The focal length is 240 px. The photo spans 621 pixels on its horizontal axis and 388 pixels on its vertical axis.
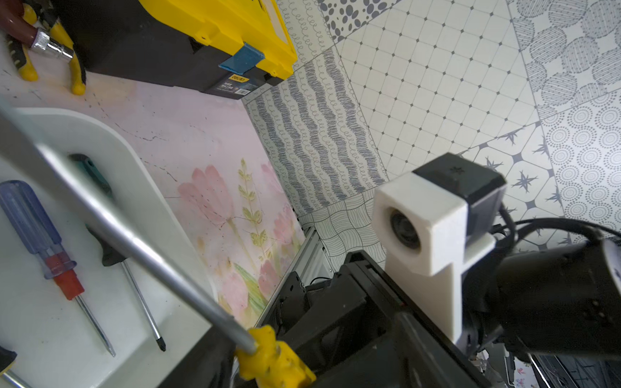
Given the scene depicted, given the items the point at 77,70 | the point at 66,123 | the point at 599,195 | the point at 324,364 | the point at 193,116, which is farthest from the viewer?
the point at 599,195

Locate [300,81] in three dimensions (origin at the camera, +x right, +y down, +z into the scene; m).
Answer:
(-0.027, -0.286, 0.654)

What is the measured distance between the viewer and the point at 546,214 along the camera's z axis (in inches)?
22.63

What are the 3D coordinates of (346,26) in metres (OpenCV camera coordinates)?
(0.089, -0.383, 0.584)

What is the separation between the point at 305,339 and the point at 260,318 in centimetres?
33.7

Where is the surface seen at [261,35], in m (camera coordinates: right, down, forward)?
(-0.079, -0.240, 0.391)

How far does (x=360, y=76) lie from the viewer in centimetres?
60.5

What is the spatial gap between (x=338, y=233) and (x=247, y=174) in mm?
347

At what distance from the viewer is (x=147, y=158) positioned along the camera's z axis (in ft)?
1.111

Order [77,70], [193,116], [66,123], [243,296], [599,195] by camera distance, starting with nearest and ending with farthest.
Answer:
[66,123]
[77,70]
[243,296]
[193,116]
[599,195]

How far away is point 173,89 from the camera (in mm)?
427

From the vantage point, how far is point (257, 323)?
1.353 feet

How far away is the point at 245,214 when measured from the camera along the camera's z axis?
1.593 feet

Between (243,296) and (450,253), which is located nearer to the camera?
(450,253)

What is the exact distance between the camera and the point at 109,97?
319 mm

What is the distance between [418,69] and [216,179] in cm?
51.1

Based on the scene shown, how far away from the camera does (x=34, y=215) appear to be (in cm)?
20.6

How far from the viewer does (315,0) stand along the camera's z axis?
1.934ft

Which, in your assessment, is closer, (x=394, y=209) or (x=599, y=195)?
(x=394, y=209)

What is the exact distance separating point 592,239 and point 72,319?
0.391 metres

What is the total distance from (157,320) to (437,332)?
0.292m

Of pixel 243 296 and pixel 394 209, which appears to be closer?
pixel 394 209

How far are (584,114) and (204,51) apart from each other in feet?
2.454
